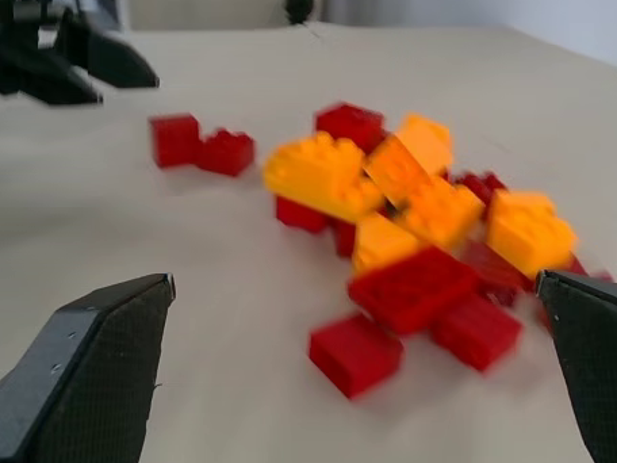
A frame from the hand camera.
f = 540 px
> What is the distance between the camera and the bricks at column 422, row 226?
Depth: 29.3 centimetres.
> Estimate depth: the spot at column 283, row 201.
Close to 31.1 centimetres.
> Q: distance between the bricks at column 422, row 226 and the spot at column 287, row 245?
Straight line: 7.6 centimetres.
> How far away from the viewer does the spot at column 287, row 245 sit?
Close to 30.5 centimetres.
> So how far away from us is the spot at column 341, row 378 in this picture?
I'd estimate 21.5 centimetres.
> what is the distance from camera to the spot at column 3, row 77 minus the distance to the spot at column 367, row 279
About 7.3 centimetres further away.
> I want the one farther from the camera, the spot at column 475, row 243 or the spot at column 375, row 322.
The farther one is the spot at column 475, row 243.
